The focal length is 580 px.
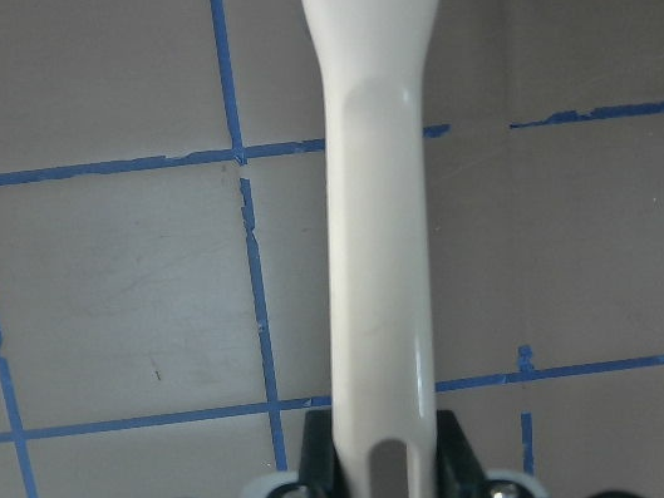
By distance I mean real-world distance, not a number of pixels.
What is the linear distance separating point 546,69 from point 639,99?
0.289ft

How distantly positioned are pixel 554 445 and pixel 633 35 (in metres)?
0.39

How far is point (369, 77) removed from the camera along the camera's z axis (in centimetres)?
14.1

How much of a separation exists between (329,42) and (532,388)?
1.608 ft

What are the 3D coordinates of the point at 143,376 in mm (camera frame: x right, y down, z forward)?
(-174, 118, 540)

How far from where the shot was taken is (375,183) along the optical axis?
0.457 ft

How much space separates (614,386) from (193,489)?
1.367ft

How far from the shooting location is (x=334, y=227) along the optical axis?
14.4 cm

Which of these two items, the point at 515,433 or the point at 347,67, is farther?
the point at 515,433

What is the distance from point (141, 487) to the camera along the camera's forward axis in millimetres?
562

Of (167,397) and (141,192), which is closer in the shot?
(141,192)

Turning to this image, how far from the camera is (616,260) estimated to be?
0.53 metres

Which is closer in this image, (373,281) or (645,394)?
(373,281)

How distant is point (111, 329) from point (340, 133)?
17.62 inches

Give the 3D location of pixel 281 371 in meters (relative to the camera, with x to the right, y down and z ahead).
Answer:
(-0.047, 0.114, 0.544)

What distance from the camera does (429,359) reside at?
0.455 feet

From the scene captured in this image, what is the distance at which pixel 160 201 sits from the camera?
0.51 m

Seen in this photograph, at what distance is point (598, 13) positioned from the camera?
0.49 meters

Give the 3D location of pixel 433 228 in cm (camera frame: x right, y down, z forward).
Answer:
(9.1, -1.8, 52.2)

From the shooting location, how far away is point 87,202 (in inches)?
19.89

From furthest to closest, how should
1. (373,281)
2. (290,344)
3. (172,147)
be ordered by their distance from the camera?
(290,344) > (172,147) > (373,281)

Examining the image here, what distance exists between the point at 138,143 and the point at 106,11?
0.356 ft

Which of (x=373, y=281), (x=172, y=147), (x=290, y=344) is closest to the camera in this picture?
(x=373, y=281)
